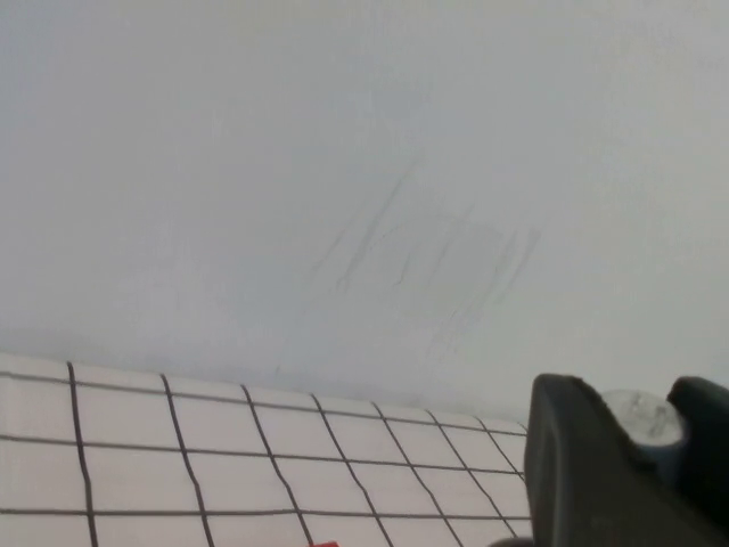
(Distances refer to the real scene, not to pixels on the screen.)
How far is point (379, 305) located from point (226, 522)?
0.539 feet

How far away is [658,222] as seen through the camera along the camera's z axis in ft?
1.575

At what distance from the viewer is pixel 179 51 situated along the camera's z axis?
293mm

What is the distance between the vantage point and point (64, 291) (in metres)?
0.319

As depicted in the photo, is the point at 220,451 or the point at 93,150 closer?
the point at 93,150

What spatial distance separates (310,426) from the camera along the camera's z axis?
0.391 m

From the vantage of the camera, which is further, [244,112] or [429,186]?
[429,186]

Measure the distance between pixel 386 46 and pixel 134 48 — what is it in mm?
114

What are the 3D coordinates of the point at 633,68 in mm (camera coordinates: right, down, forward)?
(156, -121, 395)

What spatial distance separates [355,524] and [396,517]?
2.9 centimetres

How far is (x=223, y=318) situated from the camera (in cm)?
36.7

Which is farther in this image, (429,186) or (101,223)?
(429,186)

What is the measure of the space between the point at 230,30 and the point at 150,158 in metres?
0.066

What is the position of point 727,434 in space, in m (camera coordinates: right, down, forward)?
(0.048, 0.020, 0.090)

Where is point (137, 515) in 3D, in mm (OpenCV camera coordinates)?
(-88, 93, 277)

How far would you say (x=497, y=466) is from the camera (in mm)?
455

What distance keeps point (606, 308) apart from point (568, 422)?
439mm

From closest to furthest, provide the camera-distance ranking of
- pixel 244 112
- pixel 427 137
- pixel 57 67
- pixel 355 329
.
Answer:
pixel 57 67
pixel 244 112
pixel 427 137
pixel 355 329

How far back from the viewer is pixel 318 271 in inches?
14.95

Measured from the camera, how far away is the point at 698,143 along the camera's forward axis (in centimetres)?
45.2

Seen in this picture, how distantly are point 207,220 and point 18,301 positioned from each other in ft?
0.298

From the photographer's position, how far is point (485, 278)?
0.441m

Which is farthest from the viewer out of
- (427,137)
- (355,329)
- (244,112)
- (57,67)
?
(355,329)
